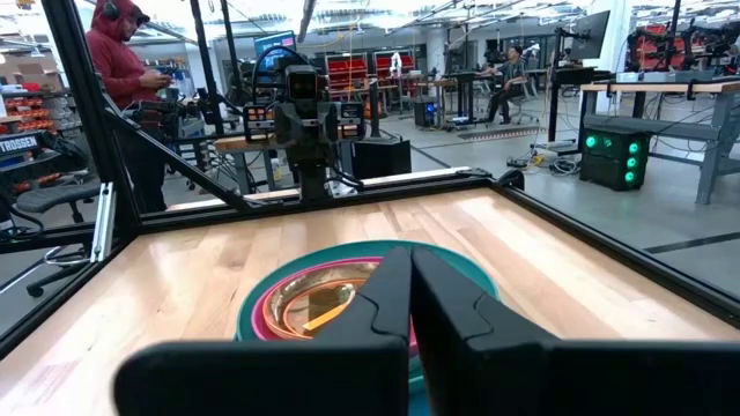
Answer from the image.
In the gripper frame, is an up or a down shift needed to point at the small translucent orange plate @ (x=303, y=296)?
down
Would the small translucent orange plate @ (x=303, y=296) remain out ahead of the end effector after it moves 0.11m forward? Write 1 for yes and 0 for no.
1
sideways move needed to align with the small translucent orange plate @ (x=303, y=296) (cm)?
8.0 left
